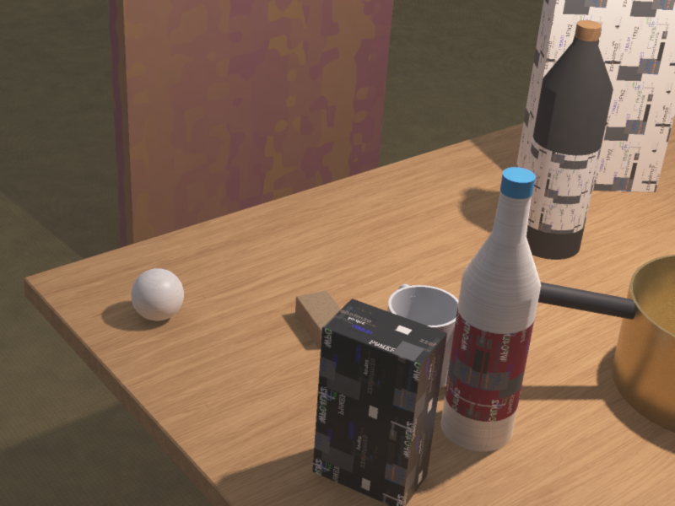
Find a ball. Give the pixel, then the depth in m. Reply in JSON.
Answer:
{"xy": [157, 294], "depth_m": 1.242}

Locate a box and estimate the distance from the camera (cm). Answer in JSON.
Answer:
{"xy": [377, 401], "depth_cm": 99.3}

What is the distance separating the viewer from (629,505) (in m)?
1.067

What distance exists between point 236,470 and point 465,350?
25.4 centimetres

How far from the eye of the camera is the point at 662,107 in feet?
5.121

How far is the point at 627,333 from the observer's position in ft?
3.900

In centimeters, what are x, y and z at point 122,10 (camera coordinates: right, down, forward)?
(-40.5, -45.8, 205.8)

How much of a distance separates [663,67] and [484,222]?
33.1cm

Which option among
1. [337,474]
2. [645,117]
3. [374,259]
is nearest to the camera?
[337,474]

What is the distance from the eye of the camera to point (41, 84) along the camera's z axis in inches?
132.35

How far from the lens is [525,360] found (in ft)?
3.552

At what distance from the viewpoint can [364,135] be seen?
261.5 cm

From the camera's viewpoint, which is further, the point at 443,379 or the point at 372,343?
the point at 443,379

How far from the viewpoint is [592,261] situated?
57.24 inches

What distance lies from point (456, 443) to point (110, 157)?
6.723ft

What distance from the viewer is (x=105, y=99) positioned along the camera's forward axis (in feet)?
10.812

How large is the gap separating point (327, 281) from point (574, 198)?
0.336m

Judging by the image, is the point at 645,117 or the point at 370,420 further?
the point at 645,117

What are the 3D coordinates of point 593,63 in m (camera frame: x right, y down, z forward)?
(0.312, -0.231, 1.329)
